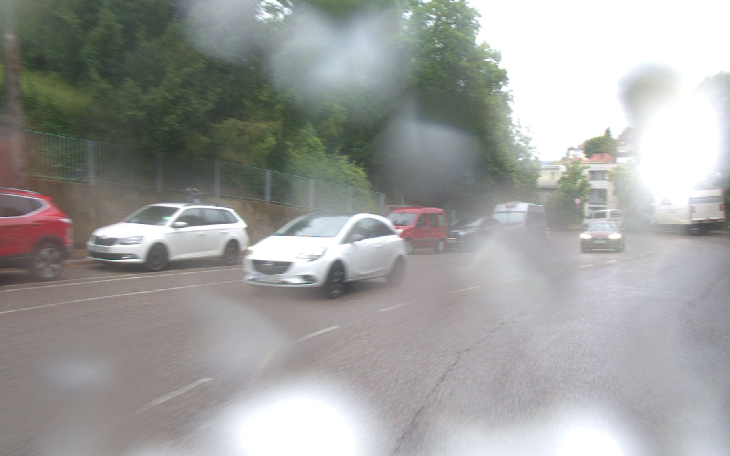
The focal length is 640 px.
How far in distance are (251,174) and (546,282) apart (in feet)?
44.9

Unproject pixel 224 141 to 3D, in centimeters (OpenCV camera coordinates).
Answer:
(-435, -257, 1990)

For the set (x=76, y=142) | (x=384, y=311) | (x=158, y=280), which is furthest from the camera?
(x=76, y=142)

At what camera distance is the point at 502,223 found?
99.3 ft

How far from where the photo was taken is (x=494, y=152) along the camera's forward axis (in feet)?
124

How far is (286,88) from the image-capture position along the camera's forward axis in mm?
23927

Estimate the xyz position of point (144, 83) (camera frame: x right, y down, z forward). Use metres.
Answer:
(-6.35, -3.97, 18.48)

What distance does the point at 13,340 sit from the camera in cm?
698

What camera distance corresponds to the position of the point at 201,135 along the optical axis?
19.3m

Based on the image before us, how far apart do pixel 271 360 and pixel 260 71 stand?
1692cm

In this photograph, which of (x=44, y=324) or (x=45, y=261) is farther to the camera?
(x=45, y=261)

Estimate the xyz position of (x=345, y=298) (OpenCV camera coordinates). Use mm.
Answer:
(-328, 1152, 10993)

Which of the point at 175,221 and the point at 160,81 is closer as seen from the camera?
the point at 175,221

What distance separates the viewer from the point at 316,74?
24.0m

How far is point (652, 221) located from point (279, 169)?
40668mm

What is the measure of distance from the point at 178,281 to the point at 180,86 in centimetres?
776

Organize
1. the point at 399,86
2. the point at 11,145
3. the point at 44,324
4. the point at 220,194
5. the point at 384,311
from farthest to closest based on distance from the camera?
1. the point at 399,86
2. the point at 220,194
3. the point at 11,145
4. the point at 384,311
5. the point at 44,324

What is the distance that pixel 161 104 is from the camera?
18013mm

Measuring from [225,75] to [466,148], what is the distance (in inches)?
711

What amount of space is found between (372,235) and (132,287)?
172 inches

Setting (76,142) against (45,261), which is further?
(76,142)

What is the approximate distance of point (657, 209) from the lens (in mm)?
53171

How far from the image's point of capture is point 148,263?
1415cm
